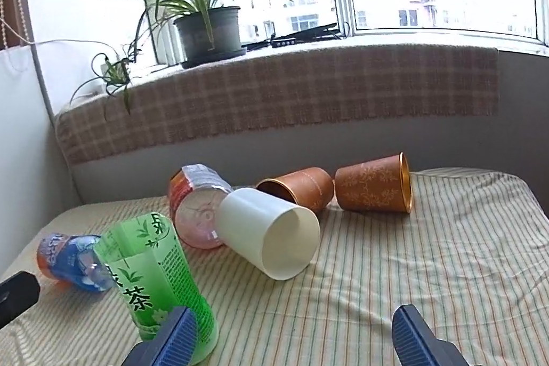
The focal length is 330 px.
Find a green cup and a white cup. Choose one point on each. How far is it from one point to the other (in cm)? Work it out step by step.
Green cup: pixel (142, 254), depth: about 18.6 cm
White cup: pixel (273, 232), depth: about 30.2 cm
Offset in the image plane: about 7.4 cm
Depth offset = 30.2 - 18.6 = 11.6 cm
Distance = sqrt(offset in the image plane^2 + depth offset^2) = sqrt(7.4^2 + 11.6^2) = 13.8 cm
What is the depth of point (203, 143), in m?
0.593
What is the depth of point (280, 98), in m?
0.536
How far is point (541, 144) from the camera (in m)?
0.506
